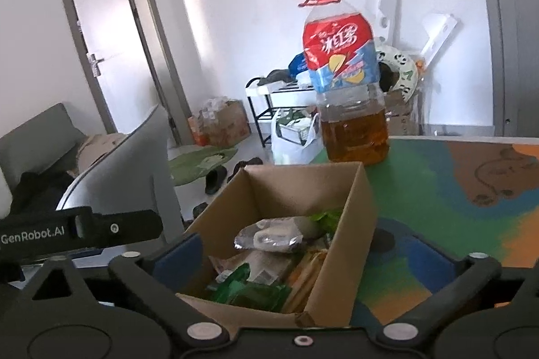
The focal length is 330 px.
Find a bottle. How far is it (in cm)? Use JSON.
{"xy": [339, 49], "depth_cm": 45.9}
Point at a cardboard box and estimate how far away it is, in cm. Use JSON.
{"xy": [260, 192], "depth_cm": 41.5}
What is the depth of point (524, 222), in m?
0.333
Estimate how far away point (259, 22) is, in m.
2.230
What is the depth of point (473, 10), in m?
1.529
